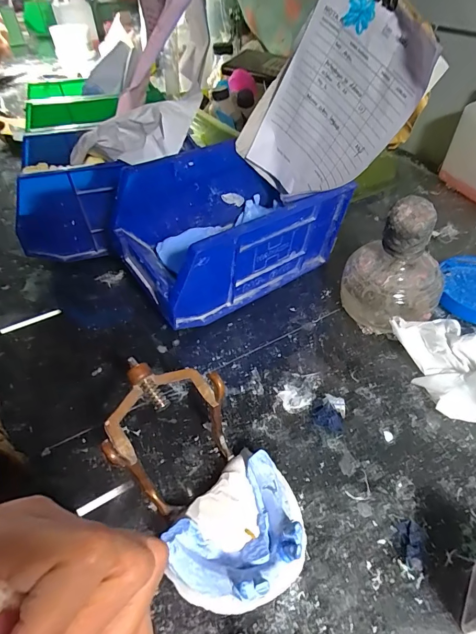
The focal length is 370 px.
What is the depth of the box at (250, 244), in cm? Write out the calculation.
Edges: (111, 223), (342, 222)
Real span ≈ 19.3 cm
Span in pixels = √((342 − 111)² + (223 − 222)²) = 231 px
Depth = focal length × real span / span in pixels = 370 × 19.3 / 231 = 30.9 cm
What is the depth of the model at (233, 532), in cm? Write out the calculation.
Edges: (288, 483), (182, 598)
Real span ≈ 7.7 cm
Span in pixels = √((288 − 182)² + (598 − 483)²) = 156 px
Depth = focal length × real span / span in pixels = 370 × 7.7 / 156 = 18.3 cm
